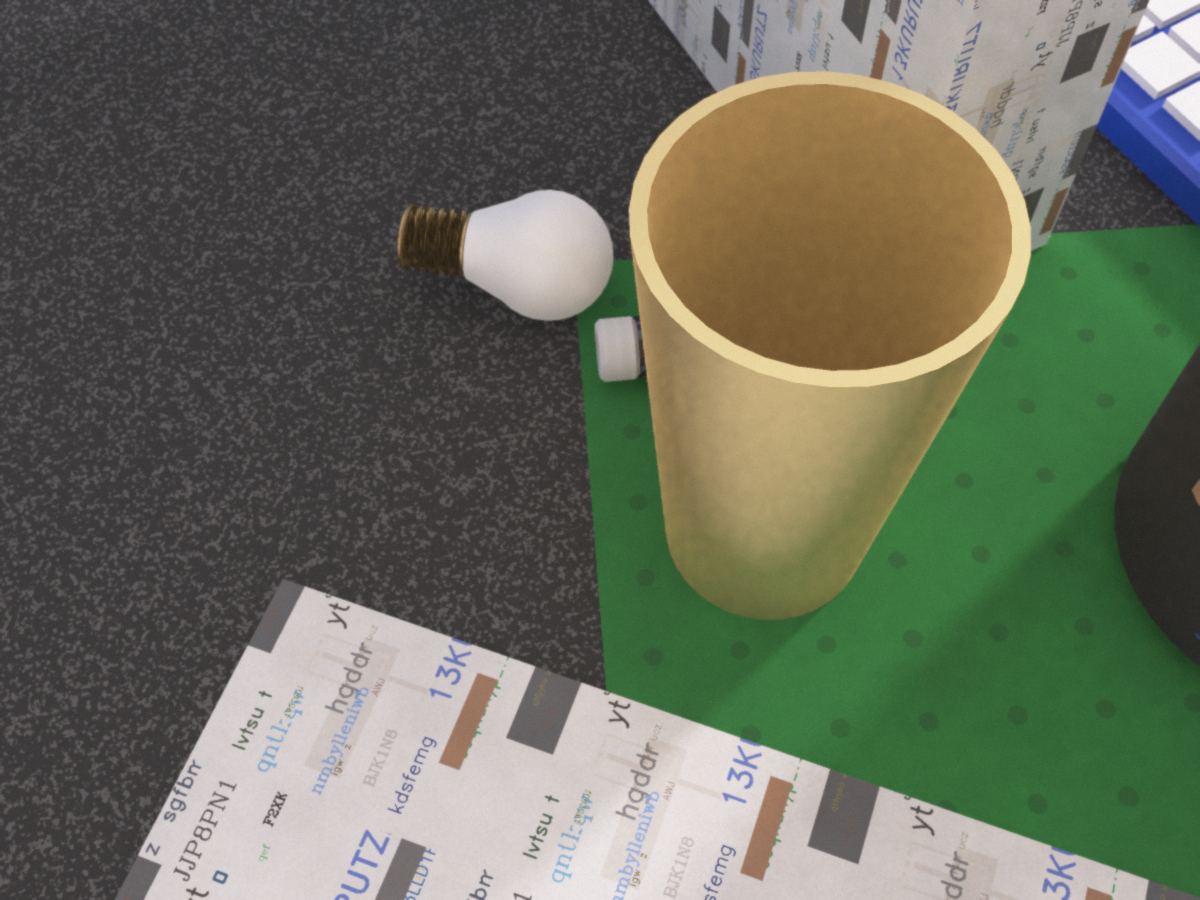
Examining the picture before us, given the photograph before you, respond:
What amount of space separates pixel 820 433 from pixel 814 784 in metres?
0.10

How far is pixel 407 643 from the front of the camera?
1.058ft

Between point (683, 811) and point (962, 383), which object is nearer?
point (962, 383)

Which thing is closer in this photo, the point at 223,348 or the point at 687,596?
the point at 687,596

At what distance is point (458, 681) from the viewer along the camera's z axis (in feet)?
1.04

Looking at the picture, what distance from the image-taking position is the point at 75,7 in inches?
16.70

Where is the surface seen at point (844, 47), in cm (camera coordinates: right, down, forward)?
(5.6, -9.2, 32.8)

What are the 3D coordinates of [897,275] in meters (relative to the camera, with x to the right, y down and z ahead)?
(0.058, -0.034, 0.280)

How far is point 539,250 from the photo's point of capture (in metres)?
0.34

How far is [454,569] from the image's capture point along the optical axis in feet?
1.09

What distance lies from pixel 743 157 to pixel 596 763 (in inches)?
5.21

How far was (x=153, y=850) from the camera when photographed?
300mm

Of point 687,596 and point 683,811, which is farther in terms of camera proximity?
point 687,596

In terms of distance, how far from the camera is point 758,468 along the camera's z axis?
0.25m

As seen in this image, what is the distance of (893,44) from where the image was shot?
30.8cm

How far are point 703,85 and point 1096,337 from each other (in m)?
0.13

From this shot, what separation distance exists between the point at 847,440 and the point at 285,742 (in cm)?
14.7

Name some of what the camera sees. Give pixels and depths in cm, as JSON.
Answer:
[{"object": "bulb", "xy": [516, 251], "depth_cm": 34.2}]
